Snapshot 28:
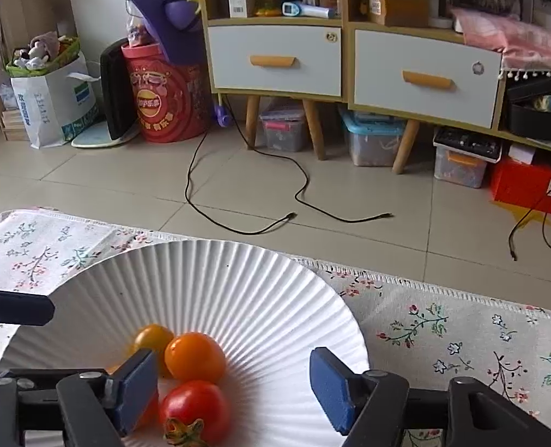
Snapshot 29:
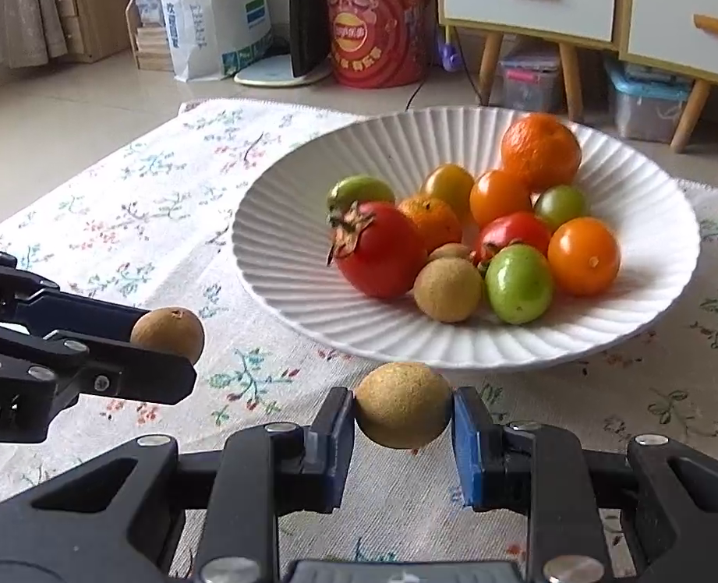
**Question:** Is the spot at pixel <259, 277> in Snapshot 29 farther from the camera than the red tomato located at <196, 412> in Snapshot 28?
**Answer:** yes

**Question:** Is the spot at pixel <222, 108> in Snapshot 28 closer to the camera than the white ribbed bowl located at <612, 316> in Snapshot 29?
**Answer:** no

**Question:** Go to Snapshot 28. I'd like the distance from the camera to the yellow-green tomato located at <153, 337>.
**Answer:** 22 centimetres

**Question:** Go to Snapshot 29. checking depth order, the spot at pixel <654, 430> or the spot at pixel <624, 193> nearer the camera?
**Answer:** the spot at pixel <654, 430>

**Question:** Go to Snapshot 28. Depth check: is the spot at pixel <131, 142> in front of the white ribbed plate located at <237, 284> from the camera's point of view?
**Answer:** no

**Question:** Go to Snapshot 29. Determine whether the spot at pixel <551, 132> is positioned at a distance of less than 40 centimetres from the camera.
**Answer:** yes

